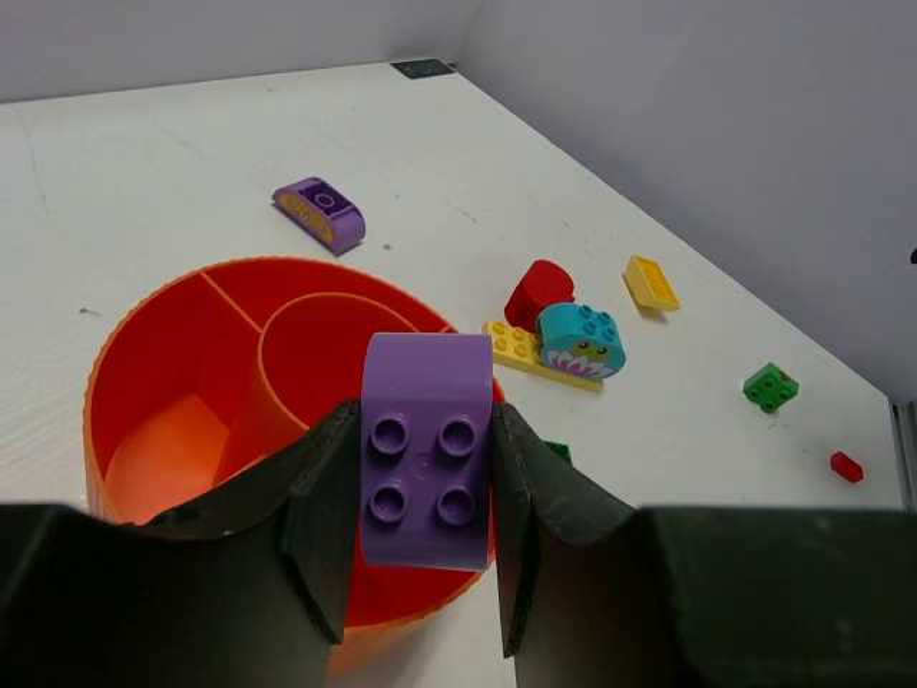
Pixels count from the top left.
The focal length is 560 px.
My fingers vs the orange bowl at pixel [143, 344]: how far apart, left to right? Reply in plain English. For the orange bowl at pixel [143, 344]: 10.5 centimeters to the left.
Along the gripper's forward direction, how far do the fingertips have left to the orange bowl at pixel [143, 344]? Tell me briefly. Approximately 4.7 centimeters.
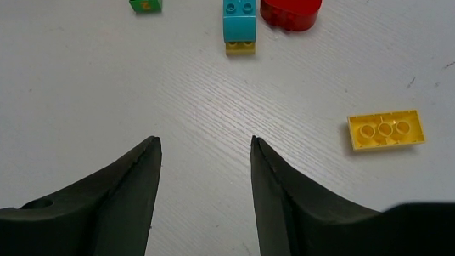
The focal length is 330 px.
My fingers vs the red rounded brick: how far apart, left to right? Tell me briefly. For the red rounded brick: 7.8 centimeters to the right.
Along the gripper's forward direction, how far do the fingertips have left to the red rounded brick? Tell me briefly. Approximately 21.3 centimeters.
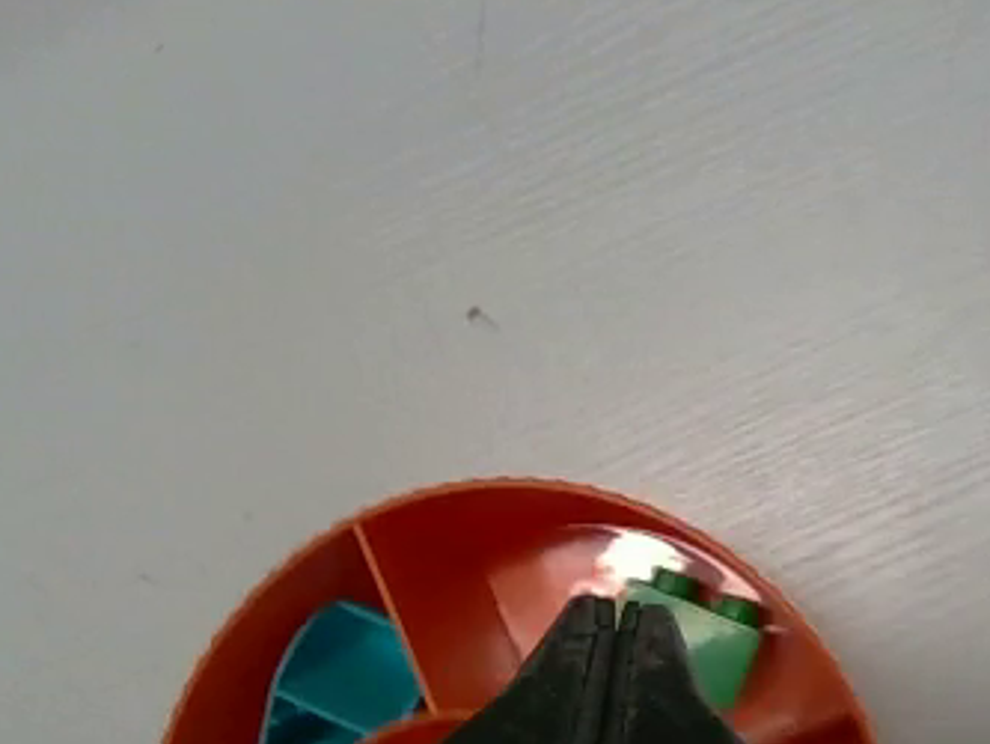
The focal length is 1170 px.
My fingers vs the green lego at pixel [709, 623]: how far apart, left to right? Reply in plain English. For the green lego at pixel [709, 623]: 1.4 centimeters to the right.
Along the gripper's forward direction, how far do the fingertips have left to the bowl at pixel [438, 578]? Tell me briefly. Approximately 5.4 centimeters.
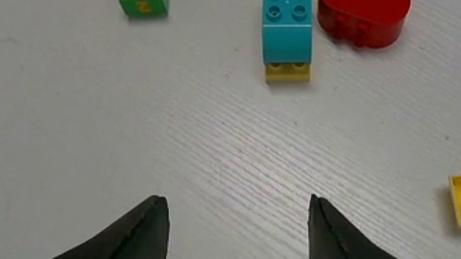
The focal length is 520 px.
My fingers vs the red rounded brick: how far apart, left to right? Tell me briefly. For the red rounded brick: 7.6 centimeters to the right.
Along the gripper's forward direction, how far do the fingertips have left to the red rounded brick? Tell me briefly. Approximately 21.5 centimeters.
